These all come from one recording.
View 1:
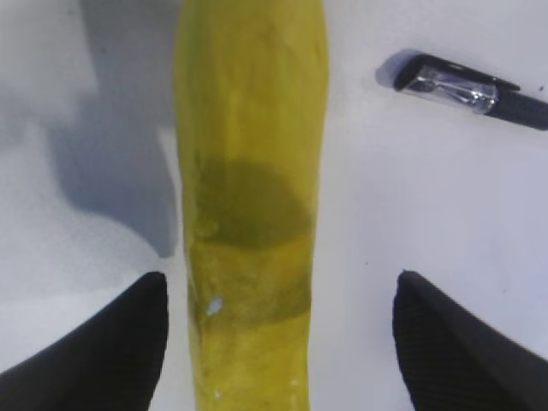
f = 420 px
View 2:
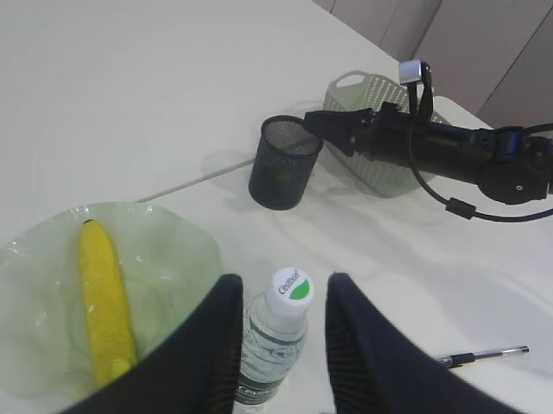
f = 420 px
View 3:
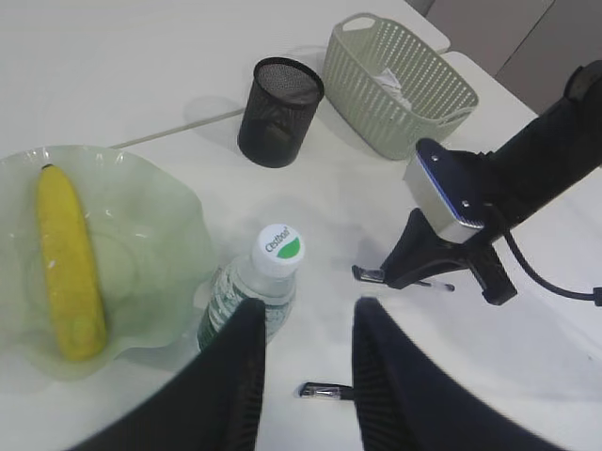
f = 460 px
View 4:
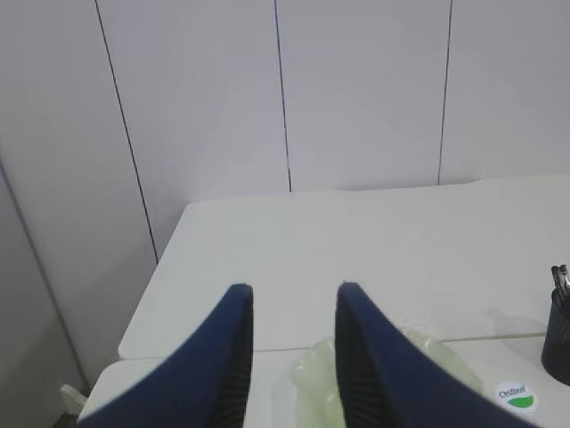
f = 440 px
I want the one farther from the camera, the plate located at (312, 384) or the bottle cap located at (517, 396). the plate
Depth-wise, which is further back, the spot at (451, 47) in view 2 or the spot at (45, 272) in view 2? the spot at (451, 47) in view 2
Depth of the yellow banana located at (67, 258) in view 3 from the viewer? 383 mm
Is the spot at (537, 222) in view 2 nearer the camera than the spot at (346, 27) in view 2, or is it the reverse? the spot at (537, 222) in view 2
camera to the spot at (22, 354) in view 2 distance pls 358 mm
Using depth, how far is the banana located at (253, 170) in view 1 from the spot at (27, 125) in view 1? 63 mm
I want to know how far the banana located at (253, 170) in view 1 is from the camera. 95 mm
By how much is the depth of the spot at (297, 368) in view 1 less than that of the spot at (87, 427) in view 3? 222 mm
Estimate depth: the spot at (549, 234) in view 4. 908 mm
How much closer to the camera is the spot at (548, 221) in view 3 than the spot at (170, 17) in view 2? 219 mm
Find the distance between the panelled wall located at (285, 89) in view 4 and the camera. 1080 mm
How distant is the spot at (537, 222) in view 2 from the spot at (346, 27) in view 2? 653 mm
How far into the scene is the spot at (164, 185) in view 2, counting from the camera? 578 mm
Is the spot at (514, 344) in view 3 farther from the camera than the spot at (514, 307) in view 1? yes
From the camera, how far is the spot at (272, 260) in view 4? 892 mm
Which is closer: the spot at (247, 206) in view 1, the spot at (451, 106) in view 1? the spot at (247, 206) in view 1
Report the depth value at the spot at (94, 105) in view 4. 1080 mm
